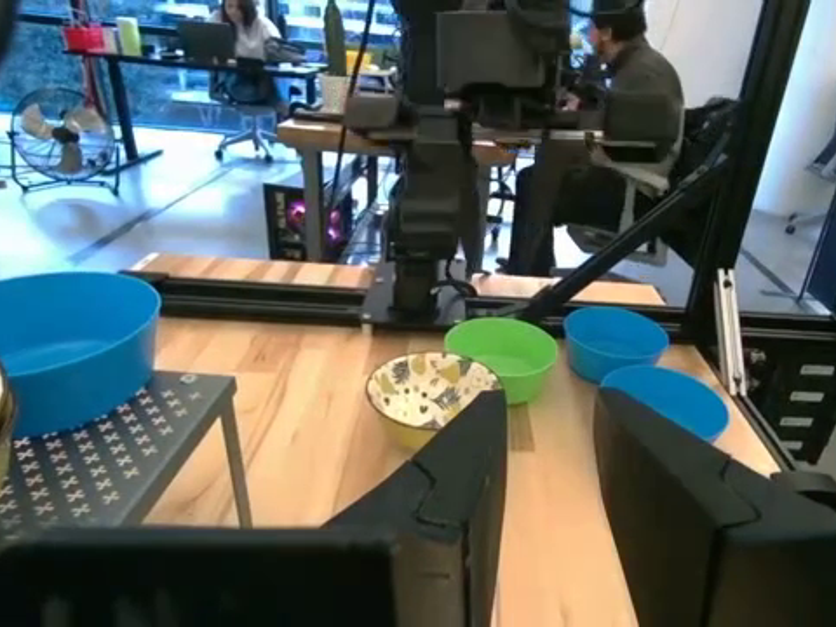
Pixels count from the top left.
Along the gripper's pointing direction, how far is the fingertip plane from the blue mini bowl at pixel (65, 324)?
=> 22.7 centimetres ahead.
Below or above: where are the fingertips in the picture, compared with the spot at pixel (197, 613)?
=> The fingertips appear above the spot at pixel (197, 613) in the picture.
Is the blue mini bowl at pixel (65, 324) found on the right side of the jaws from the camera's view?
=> no
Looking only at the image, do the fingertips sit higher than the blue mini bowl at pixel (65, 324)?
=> No.
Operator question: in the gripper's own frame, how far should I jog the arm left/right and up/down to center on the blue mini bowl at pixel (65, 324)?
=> Shift 28.3 centimetres left and 6.6 centimetres down.
